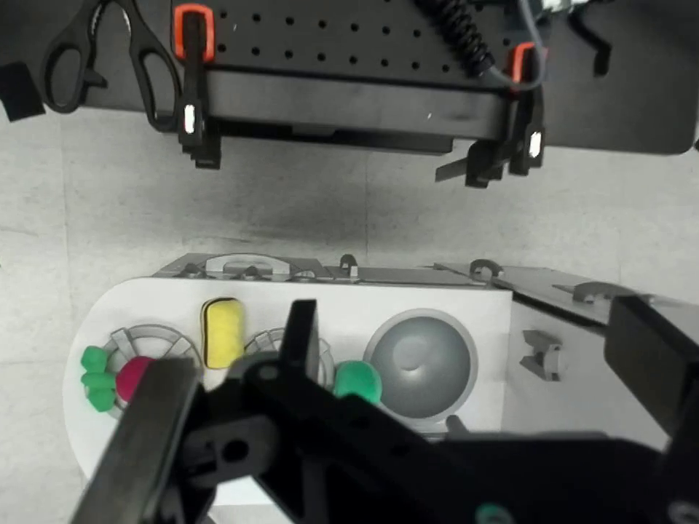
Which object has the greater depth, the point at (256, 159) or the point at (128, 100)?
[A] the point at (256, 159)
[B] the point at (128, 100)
[A] the point at (256, 159)
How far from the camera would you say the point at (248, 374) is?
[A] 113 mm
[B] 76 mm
[A] 113 mm
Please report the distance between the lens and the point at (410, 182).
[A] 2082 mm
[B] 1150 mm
[B] 1150 mm
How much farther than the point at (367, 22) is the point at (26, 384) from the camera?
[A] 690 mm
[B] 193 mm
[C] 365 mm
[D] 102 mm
[A] 690 mm
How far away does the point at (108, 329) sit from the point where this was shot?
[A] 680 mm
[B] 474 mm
[A] 680 mm
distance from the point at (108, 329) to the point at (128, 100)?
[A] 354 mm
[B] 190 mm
[A] 354 mm
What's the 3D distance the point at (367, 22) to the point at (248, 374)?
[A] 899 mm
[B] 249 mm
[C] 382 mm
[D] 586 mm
[C] 382 mm
